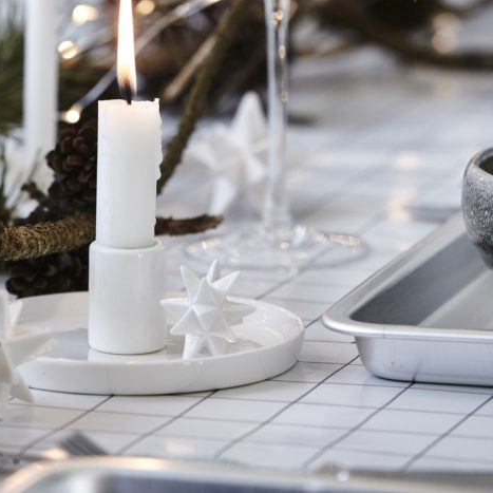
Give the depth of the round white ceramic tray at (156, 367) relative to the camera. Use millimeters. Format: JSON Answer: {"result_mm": 634}
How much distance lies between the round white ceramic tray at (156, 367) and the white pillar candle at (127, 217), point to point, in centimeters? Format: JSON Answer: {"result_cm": 4.7}
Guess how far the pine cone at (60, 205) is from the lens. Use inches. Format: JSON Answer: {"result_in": 28.7}
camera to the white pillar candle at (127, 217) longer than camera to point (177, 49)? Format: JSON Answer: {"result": false}
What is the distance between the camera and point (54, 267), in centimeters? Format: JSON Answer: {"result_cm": 72.2}
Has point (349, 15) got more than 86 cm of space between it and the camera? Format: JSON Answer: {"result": true}
